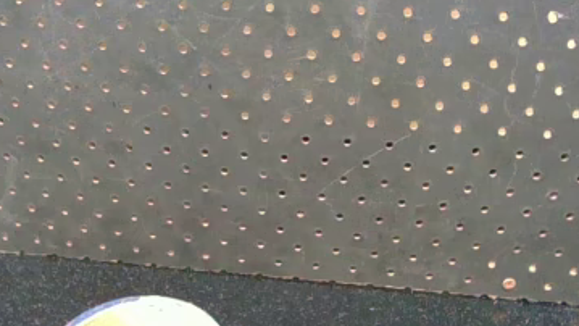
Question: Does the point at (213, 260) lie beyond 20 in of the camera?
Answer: no

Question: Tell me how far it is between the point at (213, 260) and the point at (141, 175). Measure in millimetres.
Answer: 79 mm

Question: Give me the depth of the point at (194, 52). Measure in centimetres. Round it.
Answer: 32 cm

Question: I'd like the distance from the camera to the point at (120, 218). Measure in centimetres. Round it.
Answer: 37 cm

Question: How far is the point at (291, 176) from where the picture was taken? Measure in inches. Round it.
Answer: 14 in

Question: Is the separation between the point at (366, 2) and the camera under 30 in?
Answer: yes

